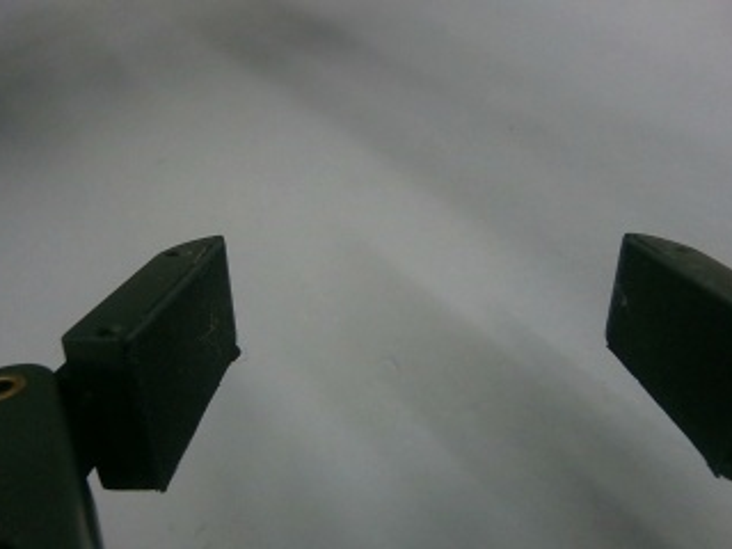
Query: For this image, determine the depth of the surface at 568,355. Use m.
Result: about 0.123 m
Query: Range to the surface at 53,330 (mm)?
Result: about 164 mm
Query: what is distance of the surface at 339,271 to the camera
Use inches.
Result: about 5.9 in
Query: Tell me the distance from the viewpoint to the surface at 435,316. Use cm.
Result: about 13.7 cm
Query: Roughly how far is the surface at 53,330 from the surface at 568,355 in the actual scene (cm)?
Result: about 15.8 cm
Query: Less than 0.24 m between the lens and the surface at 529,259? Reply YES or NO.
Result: YES
